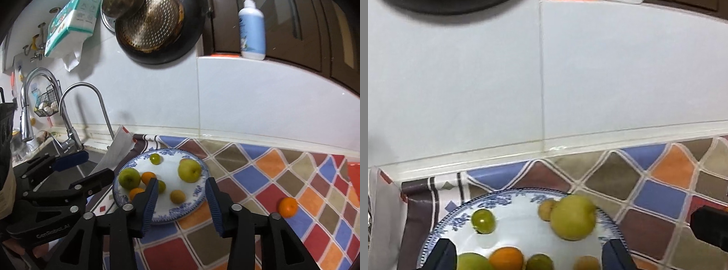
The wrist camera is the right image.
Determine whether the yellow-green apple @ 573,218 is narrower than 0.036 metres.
No.
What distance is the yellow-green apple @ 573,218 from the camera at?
28.8 centimetres.
